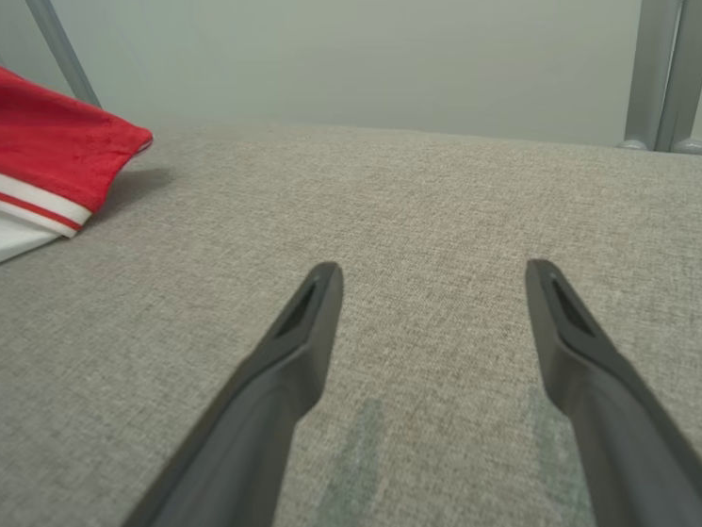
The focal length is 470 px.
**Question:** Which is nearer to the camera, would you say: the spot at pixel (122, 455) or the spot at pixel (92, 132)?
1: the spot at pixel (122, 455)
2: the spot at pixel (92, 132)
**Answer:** 1

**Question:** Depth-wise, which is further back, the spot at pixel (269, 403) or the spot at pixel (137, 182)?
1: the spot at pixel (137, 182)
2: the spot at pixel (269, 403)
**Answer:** 1

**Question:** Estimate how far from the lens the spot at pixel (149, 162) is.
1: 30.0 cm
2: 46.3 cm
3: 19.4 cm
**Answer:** 1

